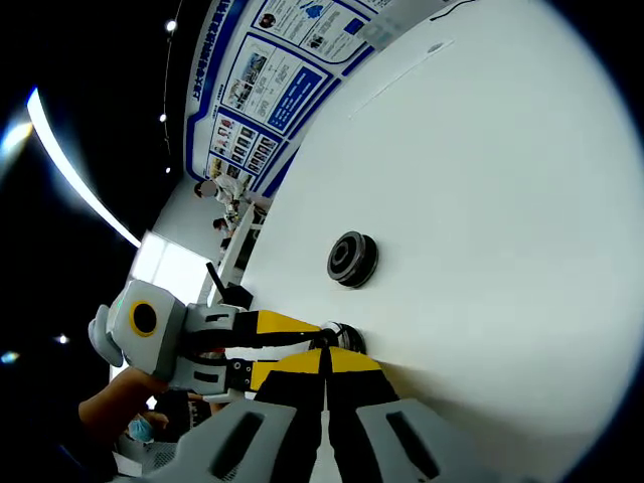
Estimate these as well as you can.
**Check: the spot at (262, 279) nearer than 29cm to camera?**
nope

**Check: the spot at (420, 116) nearer than 40cm to camera?**
yep

**Check: the spot at (386, 249) nearer than 10cm to camera?**
nope

**Check: the spot at (232, 251) nearer than 100cm to camera?**
nope

